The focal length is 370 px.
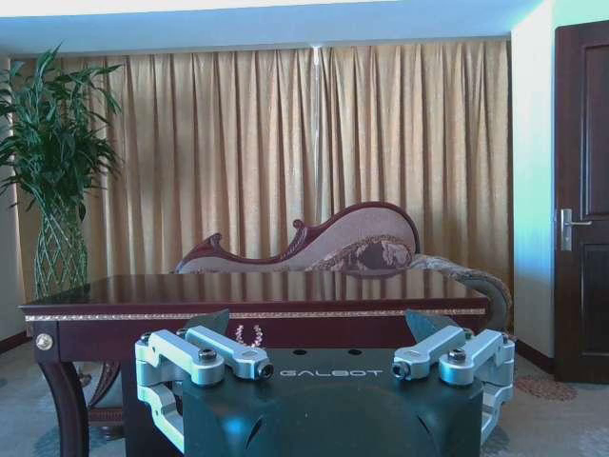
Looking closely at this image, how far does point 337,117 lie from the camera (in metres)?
3.068

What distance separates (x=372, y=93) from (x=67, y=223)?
2.464 metres

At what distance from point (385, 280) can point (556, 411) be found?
141.7 cm

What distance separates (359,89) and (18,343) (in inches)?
137.51

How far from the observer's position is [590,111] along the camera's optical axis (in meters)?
2.051

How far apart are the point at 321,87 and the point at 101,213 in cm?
210.7

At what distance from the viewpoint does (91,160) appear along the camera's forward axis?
8.294 feet

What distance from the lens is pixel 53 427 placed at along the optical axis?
1830 mm

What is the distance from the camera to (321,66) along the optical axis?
3.020 metres

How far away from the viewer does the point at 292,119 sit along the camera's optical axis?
3.026 m

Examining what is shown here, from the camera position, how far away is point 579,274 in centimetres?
208.8

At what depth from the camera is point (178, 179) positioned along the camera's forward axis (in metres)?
3.091

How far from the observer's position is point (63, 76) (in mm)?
2428

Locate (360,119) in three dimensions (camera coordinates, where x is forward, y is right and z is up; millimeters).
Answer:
(3055, 485, 915)

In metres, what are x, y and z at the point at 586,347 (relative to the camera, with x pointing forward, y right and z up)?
(2.079, 1.605, -0.654)

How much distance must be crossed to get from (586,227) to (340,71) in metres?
2.054

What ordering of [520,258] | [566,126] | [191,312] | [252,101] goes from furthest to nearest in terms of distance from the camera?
1. [252,101]
2. [520,258]
3. [566,126]
4. [191,312]

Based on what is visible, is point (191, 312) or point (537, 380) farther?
point (537, 380)

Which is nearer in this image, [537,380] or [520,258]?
[537,380]

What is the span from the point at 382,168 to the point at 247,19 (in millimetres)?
1494

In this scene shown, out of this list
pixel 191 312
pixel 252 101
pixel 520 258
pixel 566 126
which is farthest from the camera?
pixel 252 101

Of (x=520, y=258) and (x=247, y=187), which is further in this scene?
(x=247, y=187)

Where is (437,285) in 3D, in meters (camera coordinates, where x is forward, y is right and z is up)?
(1.058, 0.387, -0.154)
